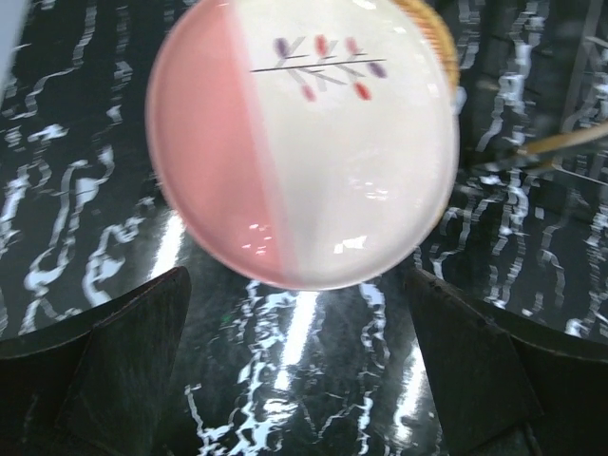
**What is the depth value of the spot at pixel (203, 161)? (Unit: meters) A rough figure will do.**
0.24

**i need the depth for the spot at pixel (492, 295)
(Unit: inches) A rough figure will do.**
14

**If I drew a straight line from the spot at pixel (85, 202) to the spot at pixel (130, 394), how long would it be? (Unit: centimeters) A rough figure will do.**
23

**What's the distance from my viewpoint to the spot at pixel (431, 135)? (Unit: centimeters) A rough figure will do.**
27

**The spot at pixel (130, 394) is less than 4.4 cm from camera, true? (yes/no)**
No

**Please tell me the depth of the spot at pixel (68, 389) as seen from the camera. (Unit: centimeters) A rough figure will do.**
7

